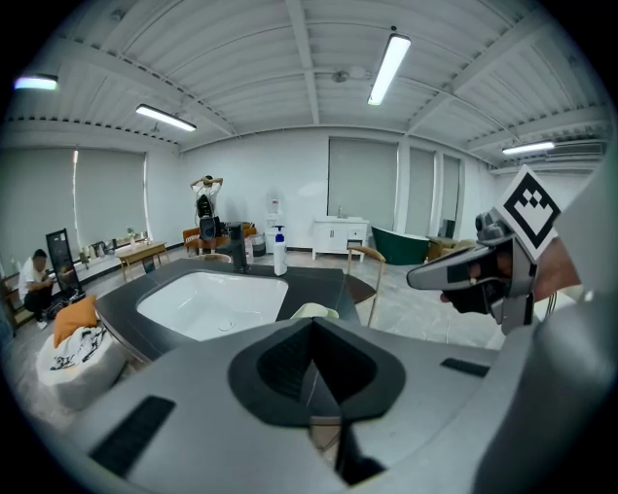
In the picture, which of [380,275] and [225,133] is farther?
[225,133]

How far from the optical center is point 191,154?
285.7 cm

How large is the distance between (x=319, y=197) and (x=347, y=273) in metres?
2.079

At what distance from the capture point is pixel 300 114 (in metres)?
2.243

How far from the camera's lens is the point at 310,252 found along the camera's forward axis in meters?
3.143

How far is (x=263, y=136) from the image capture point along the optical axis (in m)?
2.679

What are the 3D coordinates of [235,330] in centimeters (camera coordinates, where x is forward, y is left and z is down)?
(41.0, 24.1, 27.1)

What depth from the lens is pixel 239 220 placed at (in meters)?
3.183

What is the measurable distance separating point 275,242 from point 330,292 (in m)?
0.238

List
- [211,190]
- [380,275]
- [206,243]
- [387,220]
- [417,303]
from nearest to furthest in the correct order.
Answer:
[380,275]
[417,303]
[211,190]
[206,243]
[387,220]

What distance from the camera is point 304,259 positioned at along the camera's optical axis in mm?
2739

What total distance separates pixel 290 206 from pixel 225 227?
1.591 m

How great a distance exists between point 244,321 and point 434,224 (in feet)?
13.048

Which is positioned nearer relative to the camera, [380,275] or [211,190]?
[380,275]

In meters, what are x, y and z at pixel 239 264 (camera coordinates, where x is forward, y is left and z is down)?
(0.514, 0.257, 0.063)

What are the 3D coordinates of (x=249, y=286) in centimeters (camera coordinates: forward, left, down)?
(47.8, 20.6, 13.7)

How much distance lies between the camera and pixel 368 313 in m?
1.300

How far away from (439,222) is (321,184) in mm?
2860

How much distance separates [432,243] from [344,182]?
2.172 m

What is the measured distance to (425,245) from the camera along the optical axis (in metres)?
2.353

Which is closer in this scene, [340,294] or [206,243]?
[340,294]

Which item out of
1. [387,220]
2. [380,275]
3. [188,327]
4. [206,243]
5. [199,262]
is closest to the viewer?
[188,327]

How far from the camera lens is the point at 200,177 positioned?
299.1 centimetres
